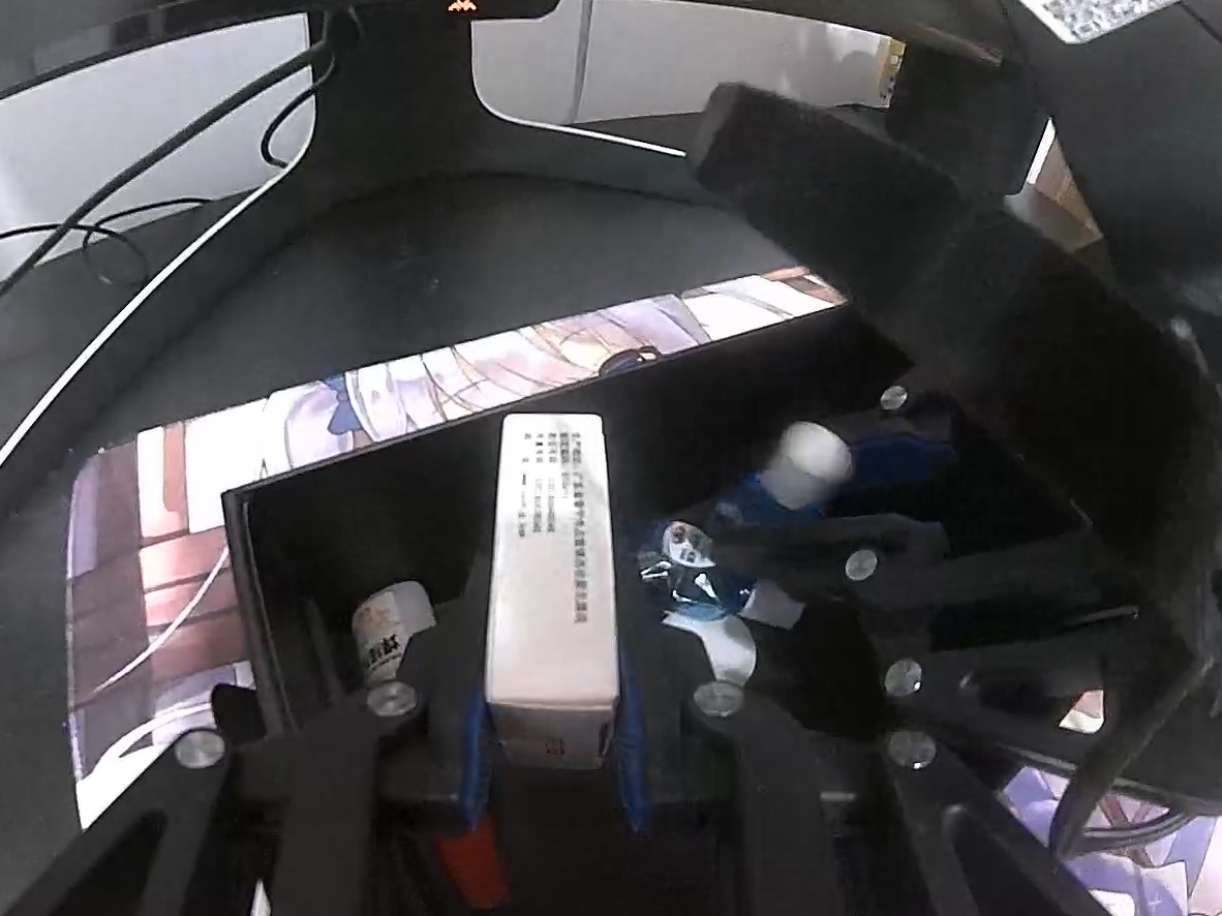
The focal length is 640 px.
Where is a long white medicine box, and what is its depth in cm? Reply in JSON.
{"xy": [552, 554], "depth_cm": 9.7}
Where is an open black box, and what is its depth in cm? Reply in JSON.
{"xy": [252, 554], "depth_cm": 10.8}
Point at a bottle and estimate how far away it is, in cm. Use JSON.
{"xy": [805, 456], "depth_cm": 13.9}
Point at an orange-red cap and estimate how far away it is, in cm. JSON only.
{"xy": [476, 868], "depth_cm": 11.6}
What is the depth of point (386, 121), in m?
0.317
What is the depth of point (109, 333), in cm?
22.6
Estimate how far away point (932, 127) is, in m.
0.405
